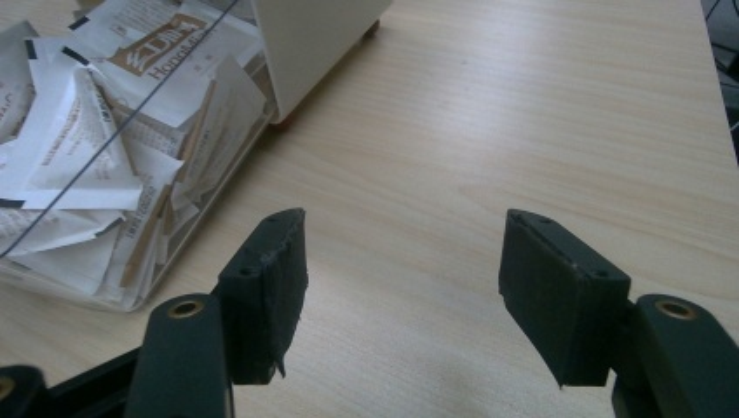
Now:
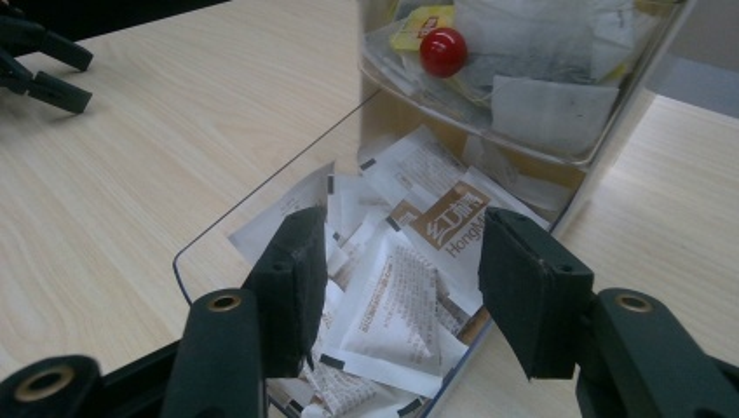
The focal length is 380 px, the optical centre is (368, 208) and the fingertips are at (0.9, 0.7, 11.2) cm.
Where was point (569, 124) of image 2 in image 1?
out of view
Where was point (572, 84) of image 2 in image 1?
out of view
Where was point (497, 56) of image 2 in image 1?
out of view
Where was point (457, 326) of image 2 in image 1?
[170, 145]
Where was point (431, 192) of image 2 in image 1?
[144, 32]
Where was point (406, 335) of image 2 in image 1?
[91, 155]
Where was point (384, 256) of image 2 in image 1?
[73, 92]
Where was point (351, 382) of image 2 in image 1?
[30, 216]
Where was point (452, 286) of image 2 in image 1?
[156, 106]
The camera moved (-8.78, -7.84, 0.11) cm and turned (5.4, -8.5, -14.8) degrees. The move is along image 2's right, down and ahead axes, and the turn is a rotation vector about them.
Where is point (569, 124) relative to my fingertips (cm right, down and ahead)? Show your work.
Match in image 1: out of view, so can't triangulate
Depth by eye ≈ 13.5 cm
Right of the camera = (x − centre x) × depth ÷ focal length = (569 − 368) × 13.5 ÷ 380 = 7.1 cm
Down from the camera = (y − centre y) × depth ÷ focal length = (124 − 208) × 13.5 ÷ 380 = -3.0 cm
From the fingertips = (right, down, depth) − fingertips = (7.1, -3.0, 13.5) − (0.9, 0.7, 11.2) = (6.2, -3.7, 2.3) cm
Between the fingers? no
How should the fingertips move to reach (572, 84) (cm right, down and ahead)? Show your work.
Match in image 1: out of view, so can't triangulate
Depth by eye ≈ 12.6 cm
Right of the camera = (x − centre x) × depth ÷ focal length = (572 − 368) × 12.6 ÷ 380 = 6.8 cm
Down from the camera = (y − centre y) × depth ÷ focal length = (84 − 208) × 12.6 ÷ 380 = -4.1 cm
From the fingertips = (right, down, depth) − fingertips = (6.8, -4.1, 12.6) − (0.9, 0.7, 11.2) = (5.9, -4.8, 1.4) cm
Between the fingers? no
